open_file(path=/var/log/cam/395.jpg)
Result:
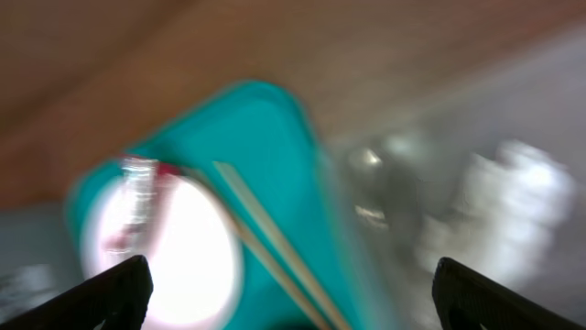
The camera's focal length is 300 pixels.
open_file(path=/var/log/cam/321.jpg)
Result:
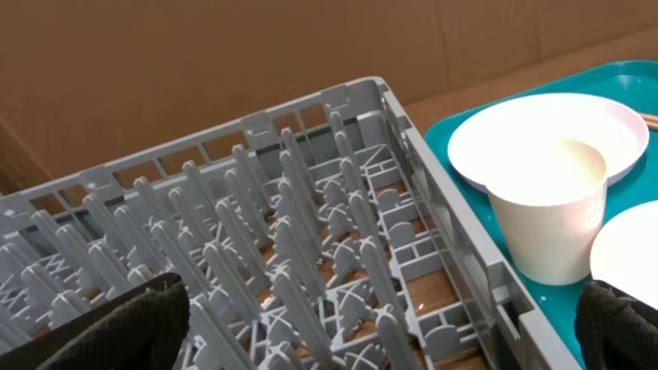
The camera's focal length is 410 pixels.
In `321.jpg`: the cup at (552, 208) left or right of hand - Right.
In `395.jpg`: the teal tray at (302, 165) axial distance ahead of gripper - 0.18 metres.
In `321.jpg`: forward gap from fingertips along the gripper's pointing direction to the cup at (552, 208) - 0.12 metres.
